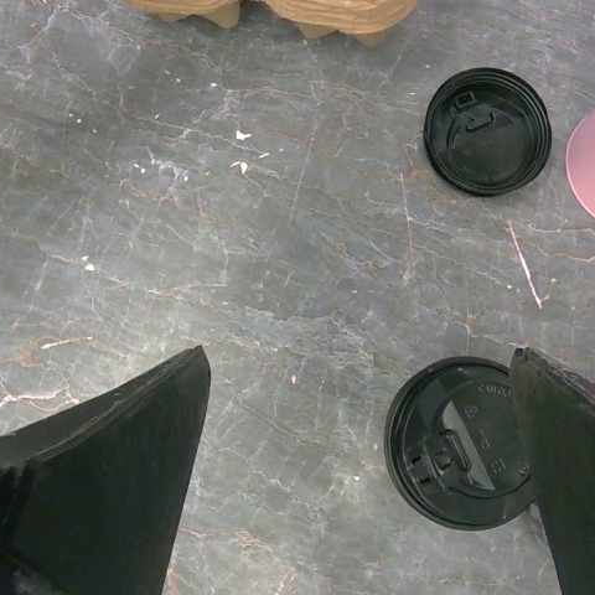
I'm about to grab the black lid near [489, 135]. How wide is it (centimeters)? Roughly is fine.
9 centimetres.
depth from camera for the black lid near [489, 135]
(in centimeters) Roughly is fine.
39 centimetres.
